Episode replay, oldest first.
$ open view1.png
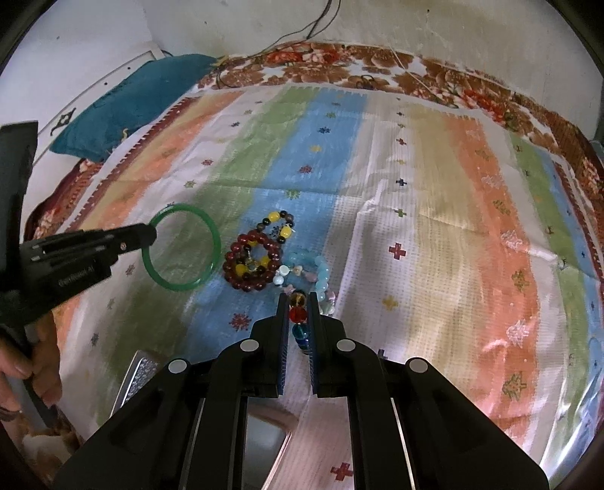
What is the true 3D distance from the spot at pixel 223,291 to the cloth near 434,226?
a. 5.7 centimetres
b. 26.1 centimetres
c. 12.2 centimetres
b

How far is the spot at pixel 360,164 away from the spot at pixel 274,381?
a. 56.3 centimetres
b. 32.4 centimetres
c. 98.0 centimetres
b

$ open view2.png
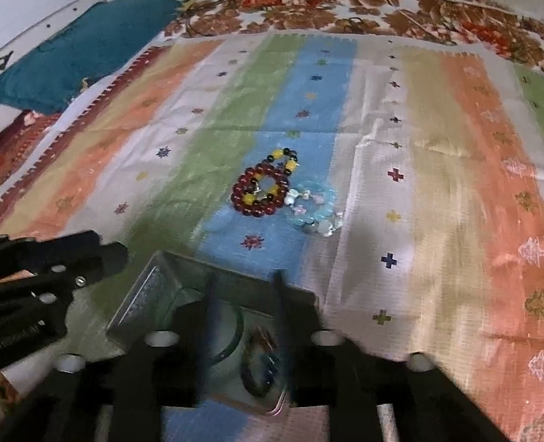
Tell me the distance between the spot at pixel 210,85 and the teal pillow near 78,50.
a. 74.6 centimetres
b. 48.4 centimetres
b

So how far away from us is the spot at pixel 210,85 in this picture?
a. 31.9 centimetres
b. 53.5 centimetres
b

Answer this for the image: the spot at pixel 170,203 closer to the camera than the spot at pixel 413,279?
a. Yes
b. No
b

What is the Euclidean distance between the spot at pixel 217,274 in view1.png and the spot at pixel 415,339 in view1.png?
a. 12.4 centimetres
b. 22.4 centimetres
b

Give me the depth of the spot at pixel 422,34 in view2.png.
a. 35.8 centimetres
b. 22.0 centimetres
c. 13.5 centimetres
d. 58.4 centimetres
d

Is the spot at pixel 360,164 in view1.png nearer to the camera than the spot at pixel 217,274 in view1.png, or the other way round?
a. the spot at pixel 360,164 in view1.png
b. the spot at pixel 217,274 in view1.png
b

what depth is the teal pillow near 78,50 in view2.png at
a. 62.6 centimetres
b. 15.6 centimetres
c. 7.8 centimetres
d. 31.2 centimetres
a

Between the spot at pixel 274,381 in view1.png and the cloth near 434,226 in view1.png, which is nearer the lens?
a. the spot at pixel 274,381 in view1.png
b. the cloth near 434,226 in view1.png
a

